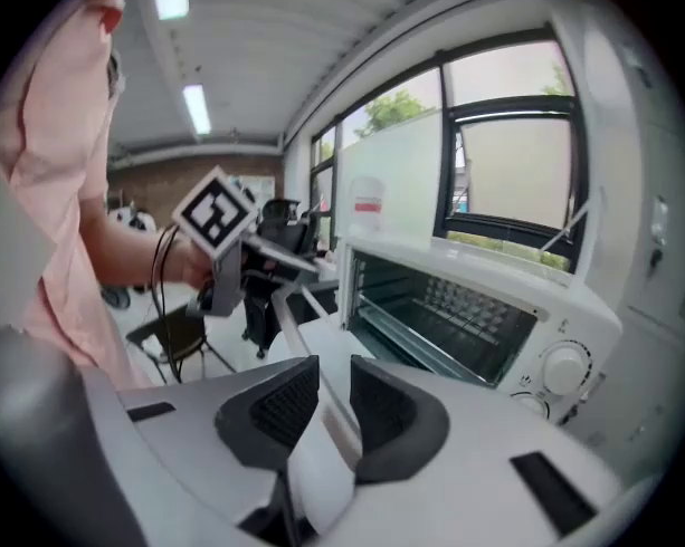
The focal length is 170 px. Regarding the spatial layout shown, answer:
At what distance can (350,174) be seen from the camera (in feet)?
6.614

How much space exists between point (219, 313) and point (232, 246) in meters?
0.092

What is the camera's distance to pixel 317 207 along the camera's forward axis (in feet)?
9.658

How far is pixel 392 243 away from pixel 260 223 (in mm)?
999

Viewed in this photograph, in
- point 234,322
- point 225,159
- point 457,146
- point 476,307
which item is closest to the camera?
point 476,307

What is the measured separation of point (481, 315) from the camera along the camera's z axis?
33.5 centimetres

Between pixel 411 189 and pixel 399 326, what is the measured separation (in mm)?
1404

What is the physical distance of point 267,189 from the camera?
10.779 feet

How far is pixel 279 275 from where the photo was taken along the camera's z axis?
0.666ft

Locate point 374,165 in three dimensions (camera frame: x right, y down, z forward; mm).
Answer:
(358, -1174, 1648)

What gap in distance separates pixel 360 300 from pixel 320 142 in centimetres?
326.0

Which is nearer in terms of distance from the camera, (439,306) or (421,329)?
(421,329)

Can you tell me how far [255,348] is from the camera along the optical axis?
1.234 m

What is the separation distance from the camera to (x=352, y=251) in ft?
1.153

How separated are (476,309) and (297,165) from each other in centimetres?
333.0

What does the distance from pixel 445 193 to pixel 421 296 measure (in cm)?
97.5

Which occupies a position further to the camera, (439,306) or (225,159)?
(225,159)

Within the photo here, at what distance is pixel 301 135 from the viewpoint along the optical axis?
2.504 meters

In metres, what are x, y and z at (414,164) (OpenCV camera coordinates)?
(0.627, -0.947, 1.267)

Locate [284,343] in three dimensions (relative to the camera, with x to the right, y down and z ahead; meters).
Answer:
(-0.154, 0.186, 0.417)

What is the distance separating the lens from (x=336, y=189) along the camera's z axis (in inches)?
91.65

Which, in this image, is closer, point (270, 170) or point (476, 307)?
point (476, 307)

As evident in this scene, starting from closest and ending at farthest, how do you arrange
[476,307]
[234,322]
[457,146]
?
[476,307]
[457,146]
[234,322]
